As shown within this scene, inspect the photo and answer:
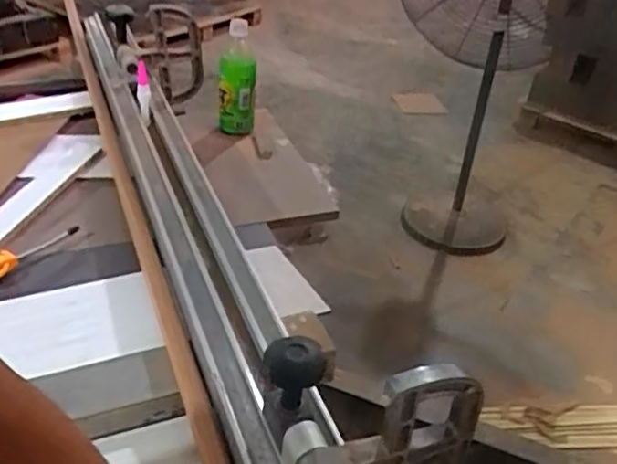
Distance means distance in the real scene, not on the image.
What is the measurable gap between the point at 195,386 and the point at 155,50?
26.17 inches

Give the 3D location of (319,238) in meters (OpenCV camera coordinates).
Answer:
(0.041, 0.025, 2.226)

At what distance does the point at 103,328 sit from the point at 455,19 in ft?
6.89

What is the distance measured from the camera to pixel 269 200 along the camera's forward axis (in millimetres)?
1006

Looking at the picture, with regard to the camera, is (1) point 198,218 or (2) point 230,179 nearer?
(1) point 198,218

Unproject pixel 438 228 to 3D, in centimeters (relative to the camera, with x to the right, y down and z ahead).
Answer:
(47.1, -1.2, 221.9)

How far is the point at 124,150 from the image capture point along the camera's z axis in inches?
36.82

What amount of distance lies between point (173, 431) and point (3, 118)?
718mm

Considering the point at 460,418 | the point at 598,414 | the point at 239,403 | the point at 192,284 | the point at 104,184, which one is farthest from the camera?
the point at 598,414

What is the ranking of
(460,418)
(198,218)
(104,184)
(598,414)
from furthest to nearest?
(598,414), (104,184), (198,218), (460,418)

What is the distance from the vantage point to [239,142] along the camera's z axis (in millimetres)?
1128

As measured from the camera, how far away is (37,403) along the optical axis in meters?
0.36

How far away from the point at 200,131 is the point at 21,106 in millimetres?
314

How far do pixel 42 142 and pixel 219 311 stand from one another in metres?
0.61

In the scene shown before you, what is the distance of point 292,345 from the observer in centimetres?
47.4

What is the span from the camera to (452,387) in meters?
0.45

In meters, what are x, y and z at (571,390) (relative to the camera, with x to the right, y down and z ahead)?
(0.754, 0.454, 1.754)

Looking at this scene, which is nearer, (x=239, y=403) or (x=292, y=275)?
(x=239, y=403)

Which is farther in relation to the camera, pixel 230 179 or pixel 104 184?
pixel 230 179

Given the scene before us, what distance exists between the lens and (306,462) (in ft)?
1.52

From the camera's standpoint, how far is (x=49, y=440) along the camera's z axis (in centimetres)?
35.0

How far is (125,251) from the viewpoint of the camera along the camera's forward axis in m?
0.81

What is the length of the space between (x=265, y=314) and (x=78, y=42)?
906 millimetres
